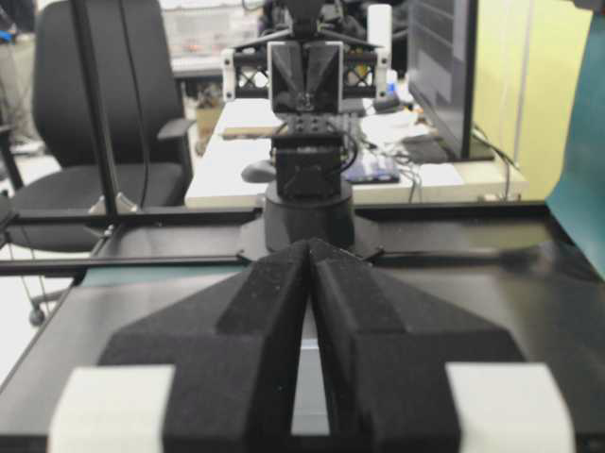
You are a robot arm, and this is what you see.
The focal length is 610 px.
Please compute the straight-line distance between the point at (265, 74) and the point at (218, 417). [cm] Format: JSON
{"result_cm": 51.3}
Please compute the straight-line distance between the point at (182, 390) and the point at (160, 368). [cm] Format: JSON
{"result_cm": 0.5}
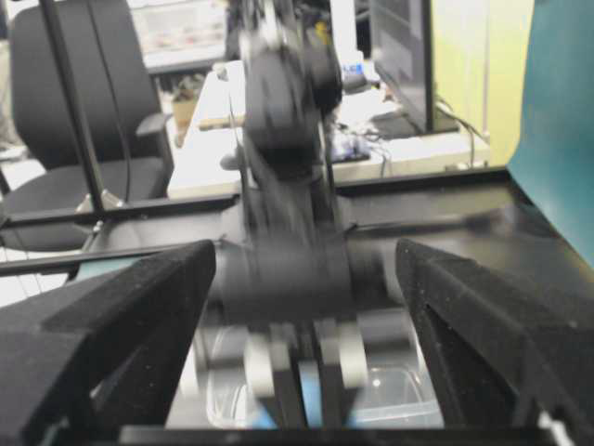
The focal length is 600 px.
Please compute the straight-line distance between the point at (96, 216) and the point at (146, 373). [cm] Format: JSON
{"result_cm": 77.3}
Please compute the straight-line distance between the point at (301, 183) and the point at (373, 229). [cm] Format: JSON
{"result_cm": 41.6}
